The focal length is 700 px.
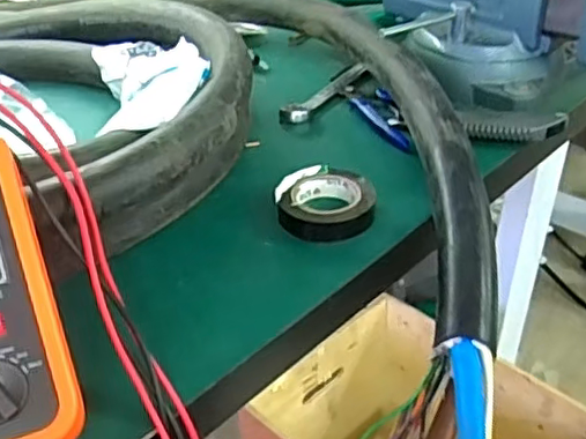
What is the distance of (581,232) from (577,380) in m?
0.419

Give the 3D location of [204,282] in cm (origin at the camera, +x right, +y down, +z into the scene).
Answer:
(-6.1, 4.3, 47.2)

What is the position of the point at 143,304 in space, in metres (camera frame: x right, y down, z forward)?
(-0.098, 0.056, 0.454)

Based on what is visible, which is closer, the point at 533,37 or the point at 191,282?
the point at 191,282

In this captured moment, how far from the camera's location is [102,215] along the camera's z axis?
0.434m

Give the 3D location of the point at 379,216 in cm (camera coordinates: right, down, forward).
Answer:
(6.6, -0.2, 53.0)

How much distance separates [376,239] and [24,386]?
0.890ft

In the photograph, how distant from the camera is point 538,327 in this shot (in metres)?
1.627

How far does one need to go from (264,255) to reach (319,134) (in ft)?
0.614

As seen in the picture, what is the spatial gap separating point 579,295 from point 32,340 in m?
1.726

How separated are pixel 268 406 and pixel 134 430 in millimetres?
518

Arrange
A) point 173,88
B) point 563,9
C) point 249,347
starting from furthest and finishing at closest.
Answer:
1. point 563,9
2. point 173,88
3. point 249,347

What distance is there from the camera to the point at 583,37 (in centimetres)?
63.1

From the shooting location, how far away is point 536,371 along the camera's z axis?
1.530 metres

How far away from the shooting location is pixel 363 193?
0.526m

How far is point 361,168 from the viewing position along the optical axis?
1.951 feet

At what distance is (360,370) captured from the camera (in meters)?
1.011

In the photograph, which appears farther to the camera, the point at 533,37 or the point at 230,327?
the point at 533,37

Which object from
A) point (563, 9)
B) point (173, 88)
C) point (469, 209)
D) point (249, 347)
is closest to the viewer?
point (249, 347)

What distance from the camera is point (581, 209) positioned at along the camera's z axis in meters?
1.723

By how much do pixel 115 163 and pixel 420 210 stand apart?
0.226m

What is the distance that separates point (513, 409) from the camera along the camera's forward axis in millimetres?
905

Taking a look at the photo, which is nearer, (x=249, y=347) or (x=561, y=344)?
(x=249, y=347)
